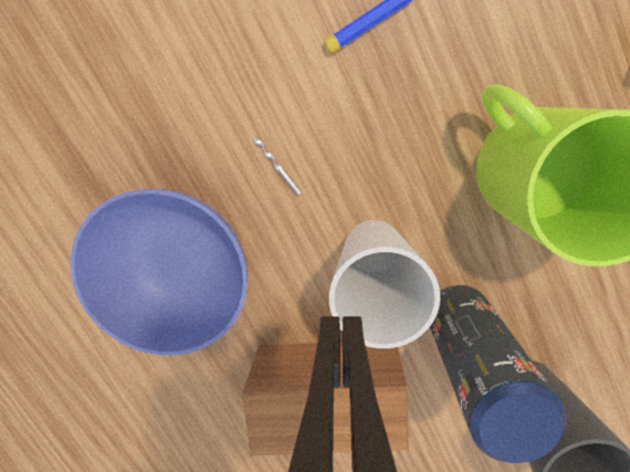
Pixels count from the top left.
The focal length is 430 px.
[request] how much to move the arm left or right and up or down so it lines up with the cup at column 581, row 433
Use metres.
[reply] That's 0.159 m to the right and 0.125 m down.
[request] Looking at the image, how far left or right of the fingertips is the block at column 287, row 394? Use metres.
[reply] Just about 0.037 m to the left.
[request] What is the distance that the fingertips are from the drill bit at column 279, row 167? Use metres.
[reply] Distance is 0.186 m.
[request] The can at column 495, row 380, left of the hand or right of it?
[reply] Right, no doubt.
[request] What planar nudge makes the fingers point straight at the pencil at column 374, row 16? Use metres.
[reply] Approximately 0.023 m to the right and 0.144 m up.
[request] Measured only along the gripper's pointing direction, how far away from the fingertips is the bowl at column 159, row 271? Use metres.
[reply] 0.176 m.
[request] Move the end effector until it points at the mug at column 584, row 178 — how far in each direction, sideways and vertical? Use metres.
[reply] I'd say 0.188 m to the right and 0.028 m up.
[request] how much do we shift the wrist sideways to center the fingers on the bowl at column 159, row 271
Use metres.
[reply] Roughly 0.151 m to the left for the bowl at column 159, row 271.
